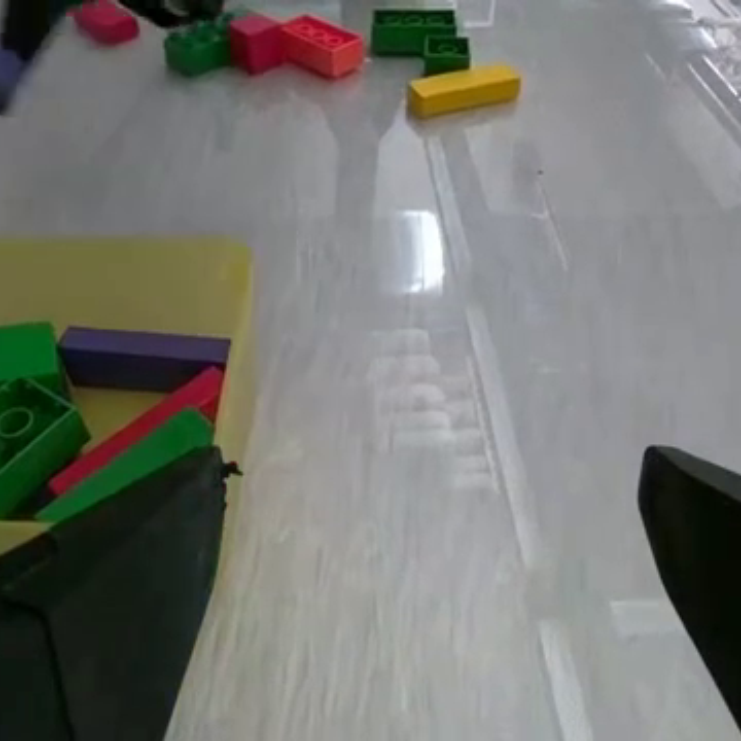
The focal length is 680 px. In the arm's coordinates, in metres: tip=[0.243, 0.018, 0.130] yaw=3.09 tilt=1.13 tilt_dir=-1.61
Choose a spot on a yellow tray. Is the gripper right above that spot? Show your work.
Yellow tray: at (13, 262)
Spot straight below the gripper: below the image
Offset right in the image ≈ -0.154 m
Offset up in the image ≈ 0.159 m
Image right, in the arm's axes = (cos(yaw), sin(yaw)) = (cos(3.09), sin(3.09)) = (-0.999, 0.052)
Image up, in the arm's axes = (-sin(yaw), cos(yaw)) = (-0.052, -0.999)
Move = offset right · image right + offset up · image up = -0.154 · (-0.999, 0.052) + 0.159 · (-0.052, -0.999) = (0.146, -0.167) m
Goal = tip + move = (0.243, 0.018) + (0.146, -0.167) = (0.389, -0.149) m
Length of the move = √(0.146² + (-0.167)²) = 0.222 m
Lined up (within 0.02 m)? 0.222 ≥ 0.02, so no
